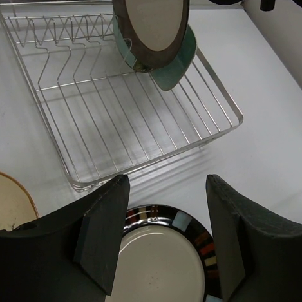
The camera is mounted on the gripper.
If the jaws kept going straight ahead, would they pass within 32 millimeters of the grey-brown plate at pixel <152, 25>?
Nope.

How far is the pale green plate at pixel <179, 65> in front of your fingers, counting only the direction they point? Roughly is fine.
Depth-wise, along the approach, the pale green plate at pixel <179, 65> lies in front of the fingers by 316 millimeters.

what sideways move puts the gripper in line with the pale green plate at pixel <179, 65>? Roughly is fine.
For the fingers to line up with the pale green plate at pixel <179, 65>, the hand should shift 13 millimeters right.

